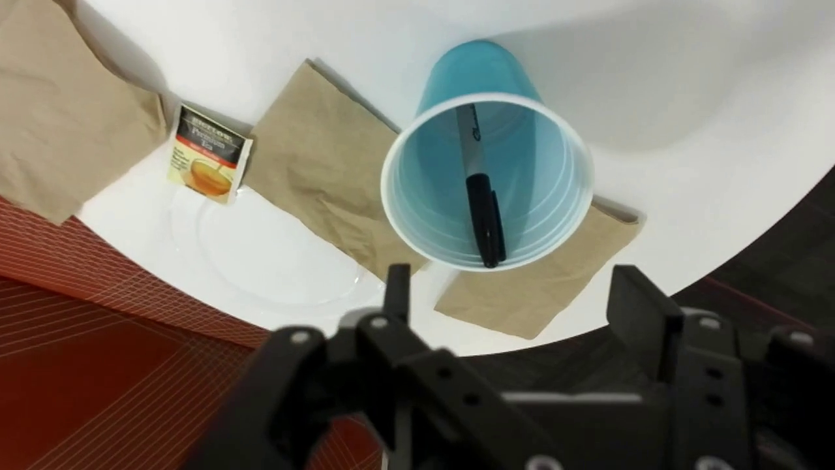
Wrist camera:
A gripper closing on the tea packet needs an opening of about 5.2 cm.
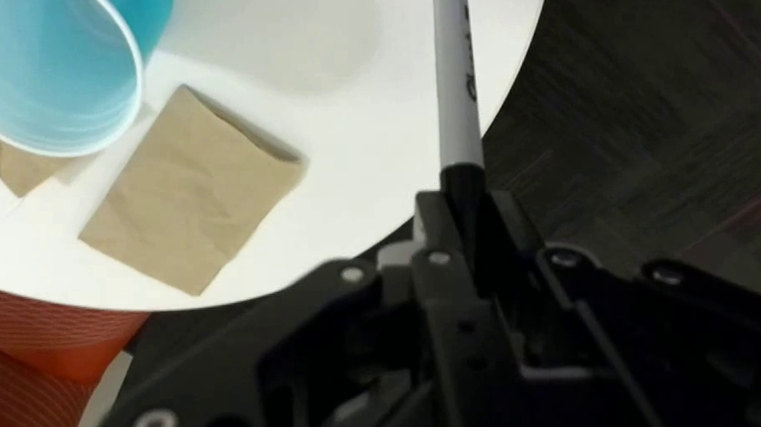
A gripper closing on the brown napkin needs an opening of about 10.7 cm.
